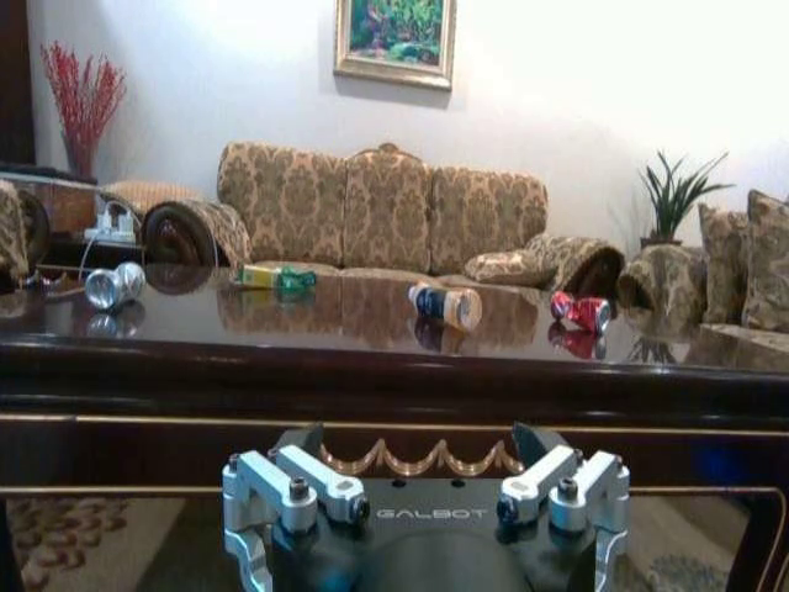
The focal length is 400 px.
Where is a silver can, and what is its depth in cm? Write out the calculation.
Position in the image: (111, 289)
Edge pixels: (87, 293), (144, 280)
Size in the image = sqrt((144 - 87)**2 + (293 - 280)**2) = 58 px
True size ~ 10.4 cm
Depth = focal length * true size / size in the image = 400 * 10.4 / 58 = 71.7 cm
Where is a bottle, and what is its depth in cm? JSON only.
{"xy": [456, 307], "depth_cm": 81.1}
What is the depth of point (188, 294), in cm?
93.3
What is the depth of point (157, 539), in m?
1.07
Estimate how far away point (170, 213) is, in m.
1.76
